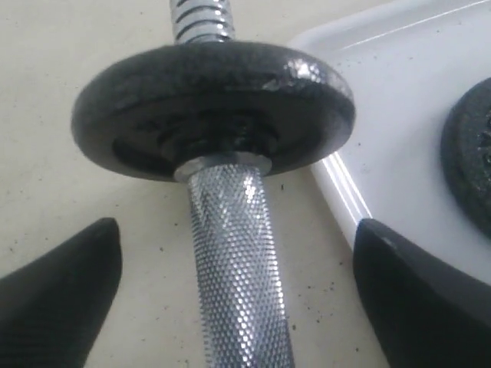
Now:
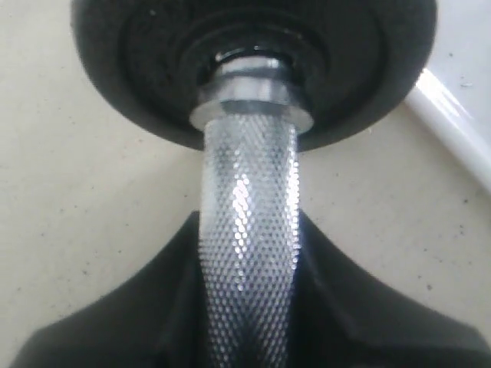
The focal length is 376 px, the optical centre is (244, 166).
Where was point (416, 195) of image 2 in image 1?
[304, 249]
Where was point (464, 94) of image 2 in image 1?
[362, 178]
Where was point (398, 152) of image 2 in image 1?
[300, 212]
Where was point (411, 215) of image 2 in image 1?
[296, 265]
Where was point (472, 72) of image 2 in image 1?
[373, 162]
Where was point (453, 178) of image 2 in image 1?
[336, 242]
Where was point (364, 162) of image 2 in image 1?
[271, 213]
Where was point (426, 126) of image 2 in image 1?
[326, 196]
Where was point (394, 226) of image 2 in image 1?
[281, 271]
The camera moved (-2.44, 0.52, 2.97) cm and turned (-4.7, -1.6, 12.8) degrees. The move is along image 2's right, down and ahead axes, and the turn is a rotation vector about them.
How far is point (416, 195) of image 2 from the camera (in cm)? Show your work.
In image 1: (304, 249)
Lens distortion: small
Corrected for the turn = (304, 249) rotated by (4.7, 1.6, -12.8) degrees = (327, 201)
Parallax in x = 327 − 416 = -89 px
Pixels from centre = 327 − 244 = 83 px
Depth = (focal length × move right − pixels from centre × move ahead) / parallax = (376 × (-2.44) − 83 × 2.97) / (-89) = (-917.44 − 246.51) / (-89) = -1163.95 / (-89) = 13.1 cm
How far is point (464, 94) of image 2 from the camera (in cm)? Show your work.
In image 1: (362, 178)
Lens distortion: small
Corrected for the turn = (362, 178) rotated by (4.7, 1.6, -12.8) degrees = (370, 119)
Parallax in x = 370 − 464 = -94 px
Pixels from centre = 370 − 244 = 126 px
Depth = (focal length × move right − pixels from centre × move ahead) / parallax = (376 × (-2.44) − 126 × 2.97) / (-94) = (-917.44 − 374.22) / (-94) = -1291.66 / (-94) = 13.7 cm
